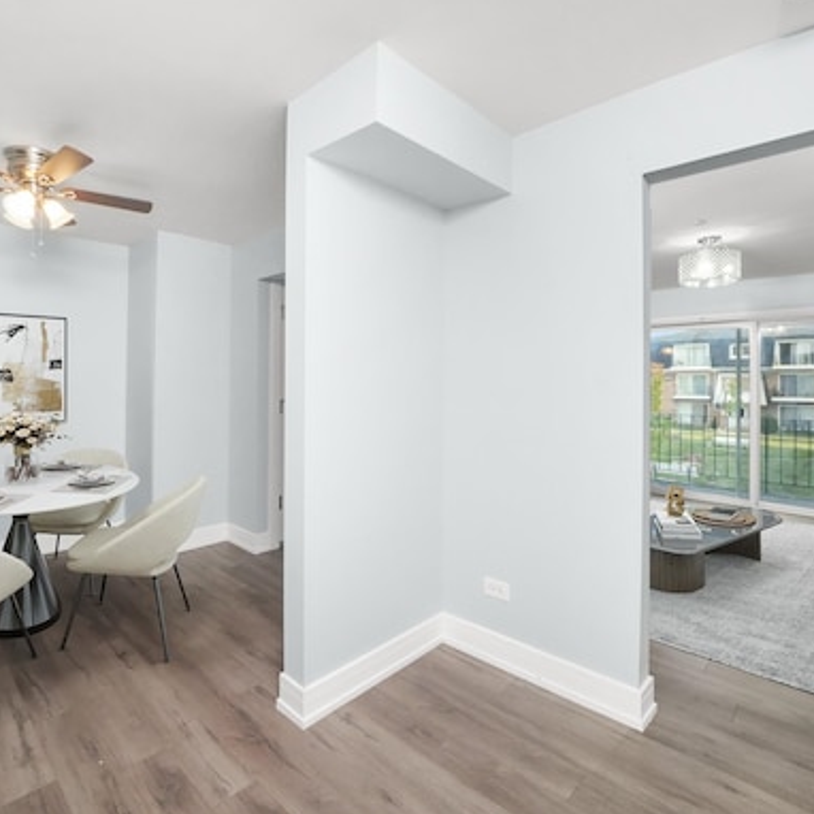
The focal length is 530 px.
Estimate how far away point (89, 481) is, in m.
2.765
